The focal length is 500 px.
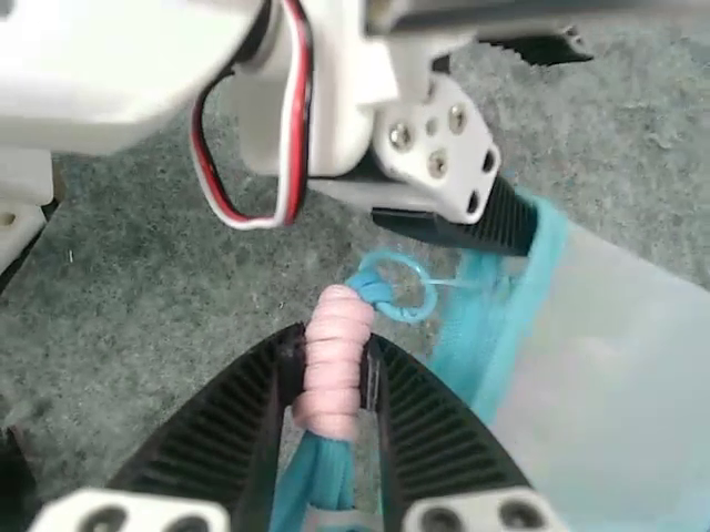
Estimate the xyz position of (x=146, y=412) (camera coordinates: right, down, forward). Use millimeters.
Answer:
(-94, 63, 216)

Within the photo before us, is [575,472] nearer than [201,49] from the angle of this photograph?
No

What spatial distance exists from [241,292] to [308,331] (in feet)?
0.352

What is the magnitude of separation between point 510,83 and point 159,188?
176 mm

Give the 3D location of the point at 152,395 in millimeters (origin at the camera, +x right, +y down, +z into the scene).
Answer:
(-92, 56, 217)

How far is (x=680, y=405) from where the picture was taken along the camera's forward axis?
0.882ft

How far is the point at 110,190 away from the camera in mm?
214

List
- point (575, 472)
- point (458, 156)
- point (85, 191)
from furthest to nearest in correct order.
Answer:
point (575, 472)
point (85, 191)
point (458, 156)

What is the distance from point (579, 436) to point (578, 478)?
0.070ft

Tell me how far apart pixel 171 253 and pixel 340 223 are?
0.076 m

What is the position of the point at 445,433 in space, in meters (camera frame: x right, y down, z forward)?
(0.015, 0.032, 0.094)

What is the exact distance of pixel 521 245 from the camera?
0.147 m

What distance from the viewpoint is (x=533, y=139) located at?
0.834 ft

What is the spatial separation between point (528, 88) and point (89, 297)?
0.228m

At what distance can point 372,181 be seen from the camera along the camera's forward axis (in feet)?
0.356

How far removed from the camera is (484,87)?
0.248 meters

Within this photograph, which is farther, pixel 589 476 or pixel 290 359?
pixel 589 476

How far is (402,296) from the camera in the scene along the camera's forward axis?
0.238 m

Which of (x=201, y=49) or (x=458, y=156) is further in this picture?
(x=458, y=156)

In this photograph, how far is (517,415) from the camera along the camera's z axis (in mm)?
247

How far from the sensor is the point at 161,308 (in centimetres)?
21.8

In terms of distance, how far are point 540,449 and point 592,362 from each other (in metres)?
0.052

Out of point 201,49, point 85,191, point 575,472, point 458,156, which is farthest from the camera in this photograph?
point 575,472
